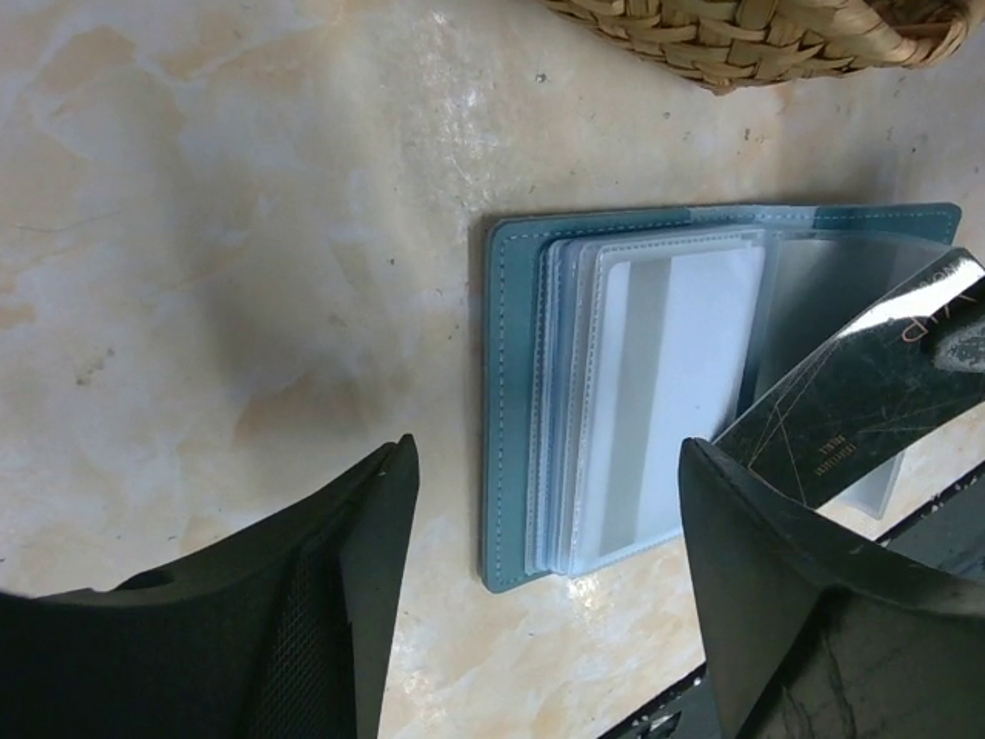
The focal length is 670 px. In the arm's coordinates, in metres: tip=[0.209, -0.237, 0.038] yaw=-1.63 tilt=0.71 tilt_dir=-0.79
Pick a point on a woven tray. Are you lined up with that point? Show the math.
Woven tray: at (731, 45)
Where the gripper would land if lowered vertically: (503, 420)
Offset right in the image ~ 0.028 m
Offset up in the image ~ 0.084 m
Image right, in the arm's axes = (cos(yaw), sin(yaw)) = (cos(-1.63), sin(-1.63)) = (-0.059, -0.998)
Image up, in the arm's axes = (-sin(yaw), cos(yaw)) = (0.998, -0.059)
Move = offset right * image right + offset up * image up = 0.028 * (-0.059, -0.998) + 0.084 * (0.998, -0.059) = (0.082, -0.033) m
Target = tip + move = (0.209, -0.237) + (0.082, -0.033) = (0.291, -0.270) m
Length of the move = sqrt(0.082**2 + (-0.033)**2) = 0.088 m
Lined up (within 0.02 m)? 0.088 >= 0.02, so no
